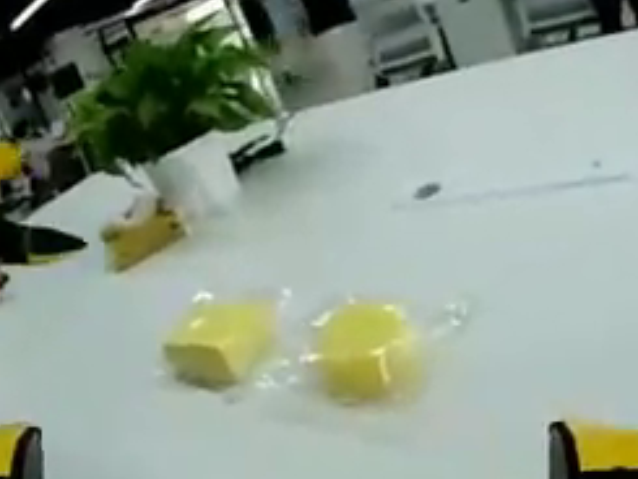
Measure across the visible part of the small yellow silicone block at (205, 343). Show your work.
True size: about 9.9 cm
Opposite edges: (165, 343), (272, 343)
Apparent size = 272 - 165 = 107 px
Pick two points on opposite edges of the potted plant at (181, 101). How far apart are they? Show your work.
True size: about 27.5 cm
Opposite edges: (143, 168), (222, 31)
Apparent size = sqrt((222 - 143)^2 + (168 - 31)^2) = 158 px
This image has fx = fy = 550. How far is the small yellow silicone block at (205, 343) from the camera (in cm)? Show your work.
Distance from the camera = focal length * true size / apparent size = 550 * 9.9 / 107 = 50.9 cm
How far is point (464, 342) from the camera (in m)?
0.39
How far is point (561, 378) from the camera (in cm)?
31.1
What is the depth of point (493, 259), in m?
0.47
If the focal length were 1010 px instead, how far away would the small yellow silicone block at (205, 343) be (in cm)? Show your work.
Distance from the camera = focal length * true size / apparent size = 1010 * 9.9 / 107 = 93.4 cm
